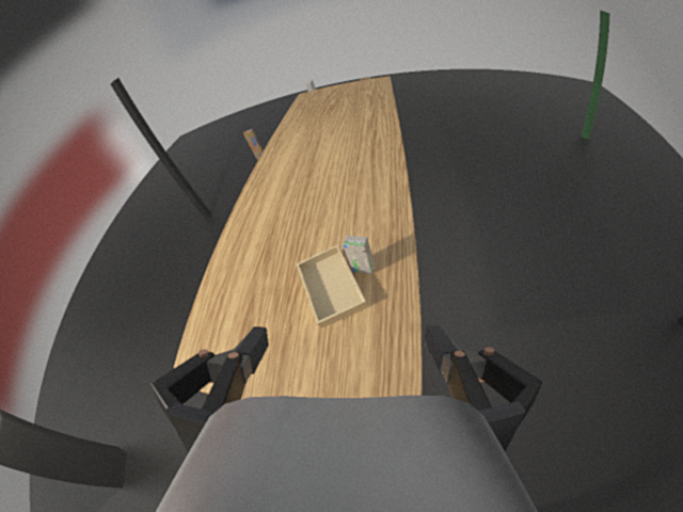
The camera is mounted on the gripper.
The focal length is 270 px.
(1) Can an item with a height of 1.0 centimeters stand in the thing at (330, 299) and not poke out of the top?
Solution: Yes.
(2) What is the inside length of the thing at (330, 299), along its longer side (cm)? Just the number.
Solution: 13.2
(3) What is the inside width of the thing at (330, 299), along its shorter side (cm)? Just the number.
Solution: 8.2
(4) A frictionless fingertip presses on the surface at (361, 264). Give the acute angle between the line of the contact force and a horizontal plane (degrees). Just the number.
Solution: 0
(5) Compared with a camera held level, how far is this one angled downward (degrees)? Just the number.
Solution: 51
